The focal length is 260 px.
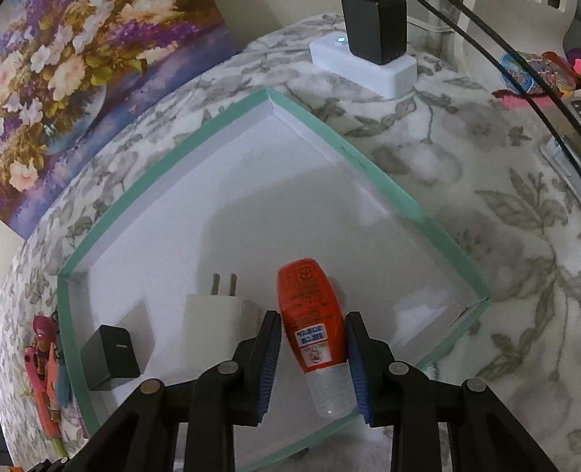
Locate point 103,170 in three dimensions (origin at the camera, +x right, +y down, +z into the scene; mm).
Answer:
(-273, -98, 303)

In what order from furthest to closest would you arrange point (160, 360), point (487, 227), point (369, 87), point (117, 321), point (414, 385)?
point (369, 87) → point (117, 321) → point (160, 360) → point (487, 227) → point (414, 385)

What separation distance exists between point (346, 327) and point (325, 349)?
1.4 cm

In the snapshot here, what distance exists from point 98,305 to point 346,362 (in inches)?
9.20

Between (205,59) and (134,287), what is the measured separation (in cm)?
33.1

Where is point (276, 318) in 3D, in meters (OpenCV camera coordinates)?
(-0.006, 0.037, 0.114)

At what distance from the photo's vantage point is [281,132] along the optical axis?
215mm

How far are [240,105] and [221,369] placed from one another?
209mm

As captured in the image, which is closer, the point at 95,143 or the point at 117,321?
the point at 117,321

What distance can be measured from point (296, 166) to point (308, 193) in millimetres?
27

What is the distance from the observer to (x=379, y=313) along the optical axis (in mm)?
136

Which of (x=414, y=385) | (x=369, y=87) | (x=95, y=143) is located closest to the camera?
(x=414, y=385)

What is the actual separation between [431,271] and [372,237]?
42 millimetres

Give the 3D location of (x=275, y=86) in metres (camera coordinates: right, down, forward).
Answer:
(-0.019, -0.162, 0.252)

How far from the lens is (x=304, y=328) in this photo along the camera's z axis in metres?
0.111

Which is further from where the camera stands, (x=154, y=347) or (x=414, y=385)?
(x=154, y=347)

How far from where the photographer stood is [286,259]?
6.48 inches

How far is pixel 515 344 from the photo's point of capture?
10.2 cm

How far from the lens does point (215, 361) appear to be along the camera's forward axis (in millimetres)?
121

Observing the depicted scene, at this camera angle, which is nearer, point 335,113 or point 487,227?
point 487,227

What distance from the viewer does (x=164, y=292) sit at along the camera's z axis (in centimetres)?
18.2

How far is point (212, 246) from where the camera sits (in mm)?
185

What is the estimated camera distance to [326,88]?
0.230 meters
